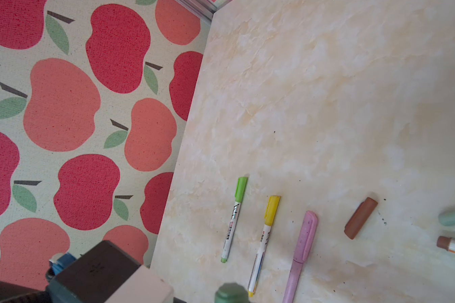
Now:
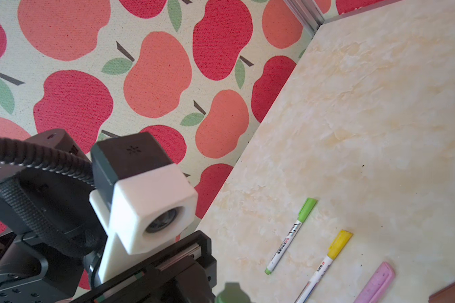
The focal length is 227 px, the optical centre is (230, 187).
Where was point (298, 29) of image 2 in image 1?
[196, 22]
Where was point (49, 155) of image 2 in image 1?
moved
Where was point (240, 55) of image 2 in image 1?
[145, 61]
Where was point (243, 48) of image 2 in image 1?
[145, 54]
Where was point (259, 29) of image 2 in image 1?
[157, 31]
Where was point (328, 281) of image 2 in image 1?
[272, 247]
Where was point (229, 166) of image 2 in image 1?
[170, 173]
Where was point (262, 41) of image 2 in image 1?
[163, 42]
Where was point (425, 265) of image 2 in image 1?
[337, 201]
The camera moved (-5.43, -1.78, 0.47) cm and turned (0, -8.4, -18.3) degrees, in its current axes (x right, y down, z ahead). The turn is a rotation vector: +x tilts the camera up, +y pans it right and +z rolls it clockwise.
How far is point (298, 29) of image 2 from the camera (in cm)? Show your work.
Same point in image 1: (196, 22)
Lens distortion: small, but non-square pixels can throw off triangulation
Estimated depth ~ 63.7 cm
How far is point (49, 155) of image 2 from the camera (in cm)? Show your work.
Same point in image 1: it moved, so can't triangulate
Estimated depth ~ 10.4 cm
